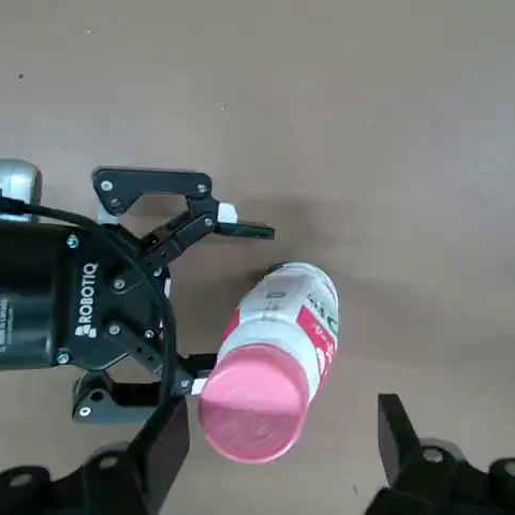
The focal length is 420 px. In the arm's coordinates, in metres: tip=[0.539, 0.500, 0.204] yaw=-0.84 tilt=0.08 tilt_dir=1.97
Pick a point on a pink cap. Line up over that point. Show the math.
Pink cap: at (255, 394)
Spot straight below the gripper: (285, 404)
Error right in the image ≈ -0.009 m
Error up in the image ≈ 0.008 m
Image right, in the arm's axes = (cos(yaw), sin(yaw)) = (cos(-0.84), sin(-0.84)) = (0.667, -0.745)
Image up, in the arm's axes = (-sin(yaw), cos(yaw)) = (0.745, 0.667)
Move = error right · image right + error up · image up = -0.009 · (0.667, -0.745) + 0.008 · (0.745, 0.667) = (0.000, 0.012) m
Goal = tip + move = (0.539, 0.500) + (0.000, 0.012) = (0.539, 0.512) m
Length of the move = √(0.000² + 0.012²) = 0.012 m
Lined up already (within 0.02 m)? 0.012 < 0.02, so yes
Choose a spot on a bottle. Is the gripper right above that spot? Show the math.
Bottle: at (277, 353)
Spot straight below the gripper: (285, 404)
Error right in the image ≈ -0.004 m
Error up in the image ≈ 0.018 m
Image right, in the arm's axes = (cos(yaw), sin(yaw)) = (cos(-0.84), sin(-0.84)) = (0.667, -0.745)
Image up, in the arm's axes = (-sin(yaw), cos(yaw)) = (0.745, 0.667)
Move = error right · image right + error up · image up = -0.004 · (0.667, -0.745) + 0.018 · (0.745, 0.667) = (0.011, 0.015) m
Goal = tip + move = (0.539, 0.500) + (0.011, 0.015) = (0.550, 0.515) m
Length of the move = √(0.011² + 0.015²) = 0.019 m
Lined up (within 0.02 m)? 0.019 < 0.02, so yes
